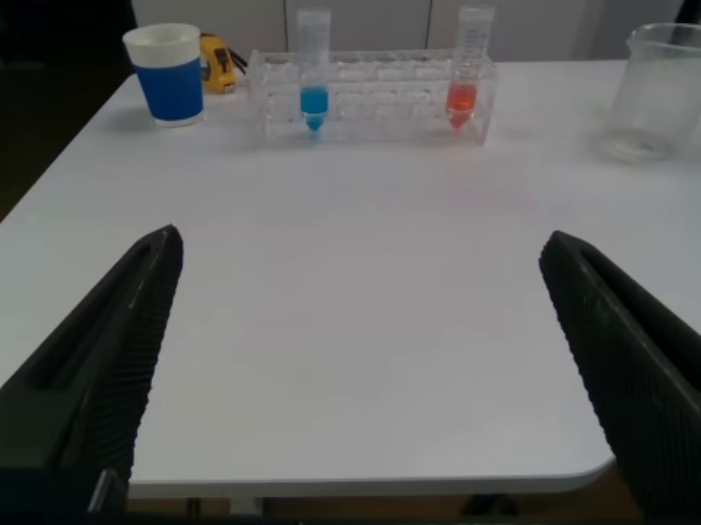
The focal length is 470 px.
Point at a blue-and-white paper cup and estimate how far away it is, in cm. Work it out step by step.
Location: (161, 44)
Endpoints: (138, 76), (201, 73)
Apparent span = √((201 - 138)² + (76 - 73)²) = 63 px
True span ≈ 6.4 cm
Depth = focal length · true span / apparent span = 470 · 6.4 / 63 = 47.7 cm
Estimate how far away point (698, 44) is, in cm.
41.5
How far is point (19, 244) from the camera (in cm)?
37.0
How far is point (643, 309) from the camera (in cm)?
8.8
